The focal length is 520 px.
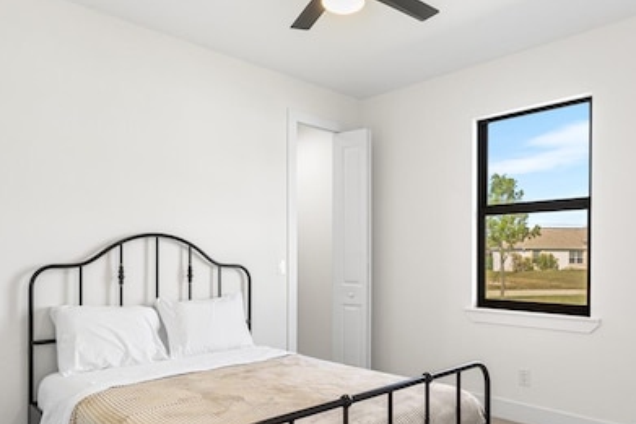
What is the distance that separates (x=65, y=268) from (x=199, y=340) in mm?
905

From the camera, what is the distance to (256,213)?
13.6 ft

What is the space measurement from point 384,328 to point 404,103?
203cm

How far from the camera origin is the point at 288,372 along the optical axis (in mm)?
2781

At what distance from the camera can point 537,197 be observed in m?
3.89

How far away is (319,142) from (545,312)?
288 centimetres

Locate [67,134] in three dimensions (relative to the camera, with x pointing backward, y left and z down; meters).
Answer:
(-3.15, 1.50, -0.46)

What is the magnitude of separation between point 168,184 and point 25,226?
37.7 inches

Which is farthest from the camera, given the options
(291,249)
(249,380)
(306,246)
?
(306,246)

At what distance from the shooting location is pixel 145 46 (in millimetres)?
3559

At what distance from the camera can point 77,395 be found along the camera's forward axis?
7.78ft

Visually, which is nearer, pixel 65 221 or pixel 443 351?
pixel 65 221

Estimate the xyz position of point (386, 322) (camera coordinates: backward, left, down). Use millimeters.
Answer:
(-4601, -618, 1009)

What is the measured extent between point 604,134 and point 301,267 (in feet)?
10.5

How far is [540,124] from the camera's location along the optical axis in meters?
3.93

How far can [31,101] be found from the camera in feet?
9.91

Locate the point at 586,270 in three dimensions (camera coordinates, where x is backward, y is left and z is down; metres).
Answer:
(-3.56, -1.86, 0.41)

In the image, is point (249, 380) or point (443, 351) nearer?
point (249, 380)

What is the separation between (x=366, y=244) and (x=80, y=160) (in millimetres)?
2425

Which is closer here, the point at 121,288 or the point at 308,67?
the point at 121,288

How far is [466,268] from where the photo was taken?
408cm

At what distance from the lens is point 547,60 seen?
376 cm

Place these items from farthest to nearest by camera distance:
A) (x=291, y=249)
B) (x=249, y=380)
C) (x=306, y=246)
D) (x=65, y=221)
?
(x=306, y=246) → (x=291, y=249) → (x=65, y=221) → (x=249, y=380)
